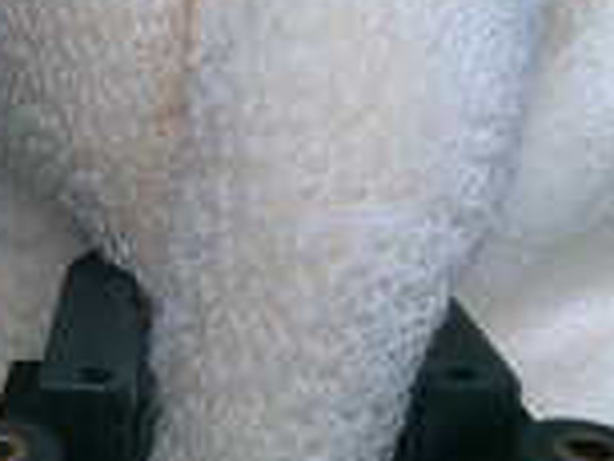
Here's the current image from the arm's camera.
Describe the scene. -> A close-up view shows cream-white terry fabric bunched up between two dark gripper fingers. More of the pale fabric seems to fill the background, and round metallic-looking fittings are visible at the bottom corners.
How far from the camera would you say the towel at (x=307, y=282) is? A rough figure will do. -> 8 cm
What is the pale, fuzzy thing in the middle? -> It looks like a terry cloth towel.
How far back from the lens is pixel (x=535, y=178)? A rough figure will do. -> 11 cm
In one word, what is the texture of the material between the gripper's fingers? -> Looped
